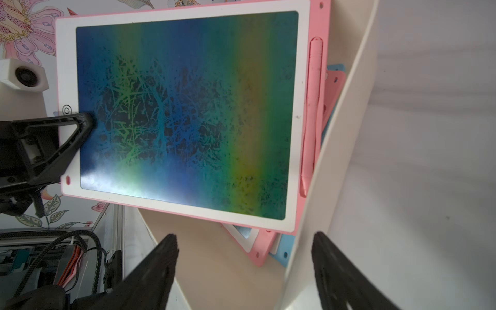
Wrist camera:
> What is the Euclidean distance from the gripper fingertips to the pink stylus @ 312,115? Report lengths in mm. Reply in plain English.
approx 98 mm
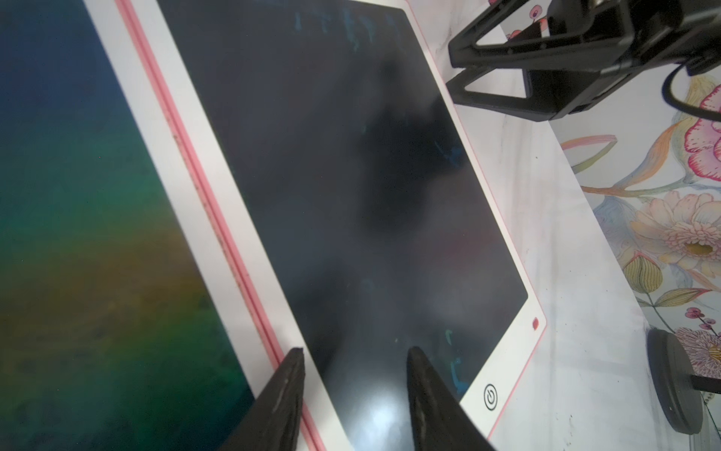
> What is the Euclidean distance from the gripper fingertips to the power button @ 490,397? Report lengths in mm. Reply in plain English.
approx 115 mm
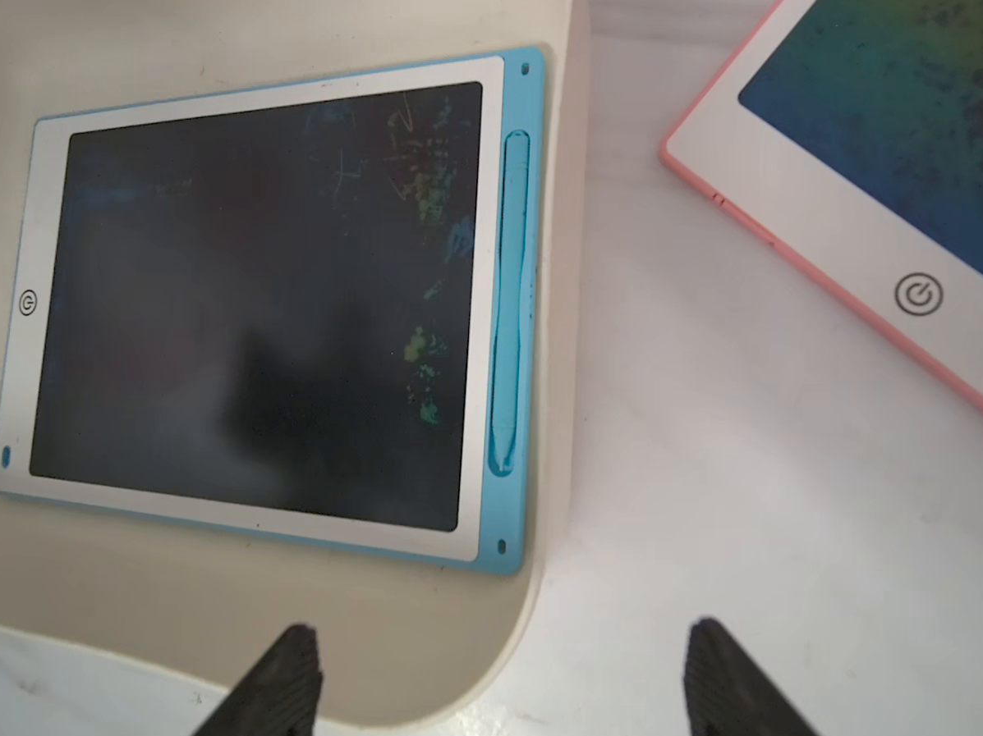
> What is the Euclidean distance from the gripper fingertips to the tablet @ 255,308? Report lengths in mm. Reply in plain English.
approx 187 mm
